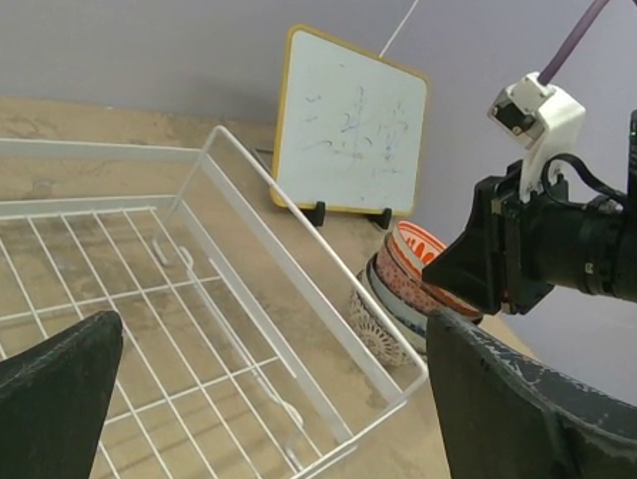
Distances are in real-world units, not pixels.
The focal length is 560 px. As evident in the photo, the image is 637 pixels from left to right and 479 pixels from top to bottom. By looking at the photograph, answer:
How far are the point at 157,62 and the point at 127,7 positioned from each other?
3.32 inches

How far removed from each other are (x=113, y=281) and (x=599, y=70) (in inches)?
26.32

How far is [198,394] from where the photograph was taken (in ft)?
1.358

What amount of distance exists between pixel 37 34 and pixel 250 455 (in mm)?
453

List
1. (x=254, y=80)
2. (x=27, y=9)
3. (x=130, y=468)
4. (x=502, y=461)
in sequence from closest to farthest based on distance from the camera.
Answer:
1. (x=502, y=461)
2. (x=130, y=468)
3. (x=27, y=9)
4. (x=254, y=80)

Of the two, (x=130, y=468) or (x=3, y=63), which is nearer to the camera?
(x=130, y=468)

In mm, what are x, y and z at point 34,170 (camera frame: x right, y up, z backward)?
(-261, 64, -499)

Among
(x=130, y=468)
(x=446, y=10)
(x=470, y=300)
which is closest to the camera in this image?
(x=130, y=468)

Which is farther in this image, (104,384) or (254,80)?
(254,80)

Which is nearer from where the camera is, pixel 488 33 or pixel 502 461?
pixel 502 461

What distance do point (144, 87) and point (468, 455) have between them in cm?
65.3

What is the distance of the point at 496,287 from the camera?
1.325ft

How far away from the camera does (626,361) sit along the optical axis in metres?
0.746

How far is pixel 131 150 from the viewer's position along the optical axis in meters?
0.412

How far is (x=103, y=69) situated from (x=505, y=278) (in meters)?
0.490

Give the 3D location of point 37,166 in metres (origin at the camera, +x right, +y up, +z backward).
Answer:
(-0.261, 0.068, -0.505)

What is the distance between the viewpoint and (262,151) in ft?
2.585

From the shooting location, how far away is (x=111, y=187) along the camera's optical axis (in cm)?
54.2

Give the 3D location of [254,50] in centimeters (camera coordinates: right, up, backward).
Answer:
(-8.8, 25.9, -75.1)

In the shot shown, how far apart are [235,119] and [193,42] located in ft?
0.539

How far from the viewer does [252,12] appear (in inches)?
27.63

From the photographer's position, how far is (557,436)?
76 mm

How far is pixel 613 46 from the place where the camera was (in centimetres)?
72.7
